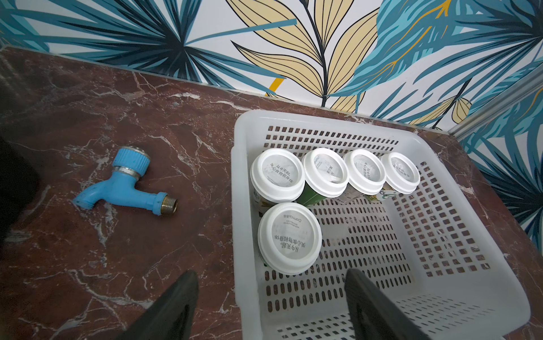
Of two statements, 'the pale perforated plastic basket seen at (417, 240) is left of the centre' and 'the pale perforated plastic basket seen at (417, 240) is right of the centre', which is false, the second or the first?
the first
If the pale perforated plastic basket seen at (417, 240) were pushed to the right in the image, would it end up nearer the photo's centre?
no
